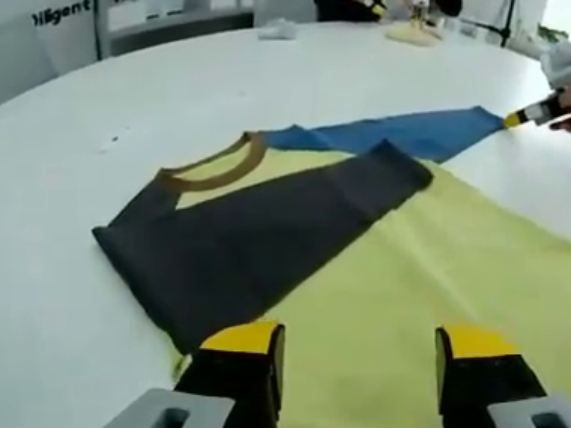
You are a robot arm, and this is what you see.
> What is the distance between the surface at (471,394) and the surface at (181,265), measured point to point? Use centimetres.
22.0 centimetres
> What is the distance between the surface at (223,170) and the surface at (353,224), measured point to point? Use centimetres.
15.4 centimetres
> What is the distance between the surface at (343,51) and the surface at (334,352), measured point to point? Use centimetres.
79.4 centimetres
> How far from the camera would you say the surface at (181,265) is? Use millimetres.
240 millimetres
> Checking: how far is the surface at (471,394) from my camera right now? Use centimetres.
5.8 centimetres
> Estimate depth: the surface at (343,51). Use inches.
30.5 inches
